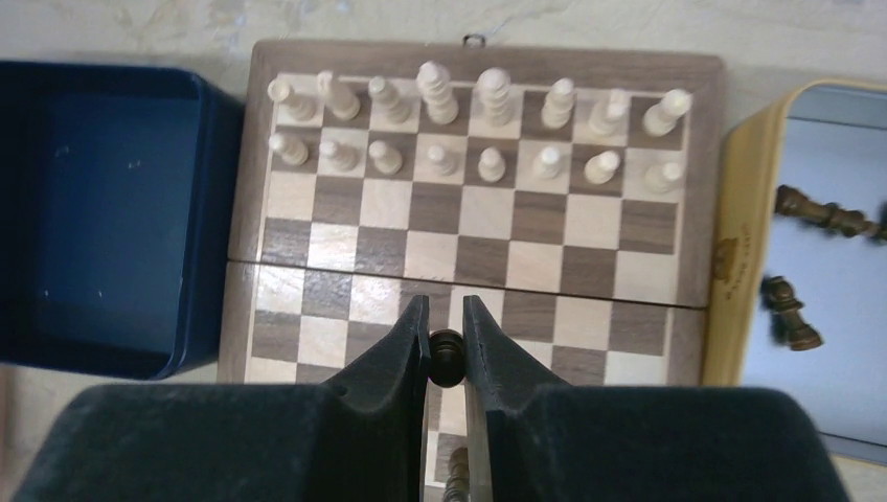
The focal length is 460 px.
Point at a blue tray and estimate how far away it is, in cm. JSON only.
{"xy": [121, 135], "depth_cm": 32.6}
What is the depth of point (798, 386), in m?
0.26
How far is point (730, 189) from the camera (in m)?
0.26
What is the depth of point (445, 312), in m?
0.27
